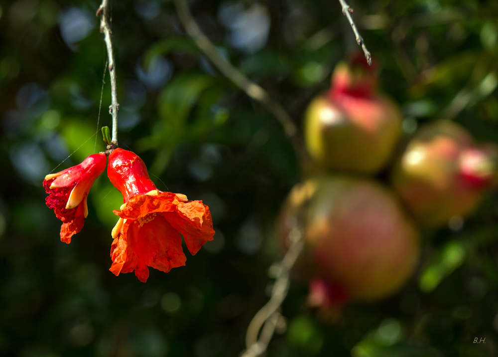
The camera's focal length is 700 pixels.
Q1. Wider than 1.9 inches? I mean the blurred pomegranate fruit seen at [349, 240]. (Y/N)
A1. Y

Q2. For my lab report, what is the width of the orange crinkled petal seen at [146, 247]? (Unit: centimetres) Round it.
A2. 3 centimetres

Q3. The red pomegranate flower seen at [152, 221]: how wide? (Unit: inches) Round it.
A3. 2 inches

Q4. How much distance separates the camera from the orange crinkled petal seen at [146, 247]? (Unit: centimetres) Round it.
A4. 26 centimetres

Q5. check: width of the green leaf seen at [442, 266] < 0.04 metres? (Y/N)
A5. Y

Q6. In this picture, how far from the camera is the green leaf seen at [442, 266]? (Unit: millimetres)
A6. 491 millimetres

